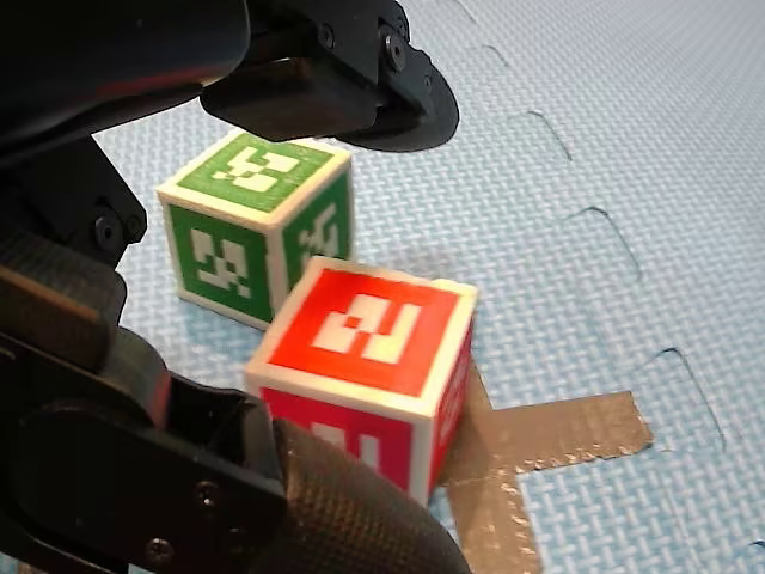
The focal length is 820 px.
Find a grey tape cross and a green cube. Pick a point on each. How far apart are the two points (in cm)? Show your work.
Grey tape cross: pixel (562, 437), depth ≈ 16.4 cm
Green cube: pixel (257, 220), depth ≈ 16.6 cm
Difference across the image ≈ 7.8 cm
Depth difference = 16.6 - 16.4 = 0.2 cm
Straight-line distance = √(difference across the image² + depth difference²) = √(7.8² + 0.2²) = 7.8 cm
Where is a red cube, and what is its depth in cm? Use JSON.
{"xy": [365, 360], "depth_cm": 13.3}
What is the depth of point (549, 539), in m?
0.149
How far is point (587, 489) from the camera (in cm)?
15.5
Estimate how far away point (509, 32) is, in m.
0.318
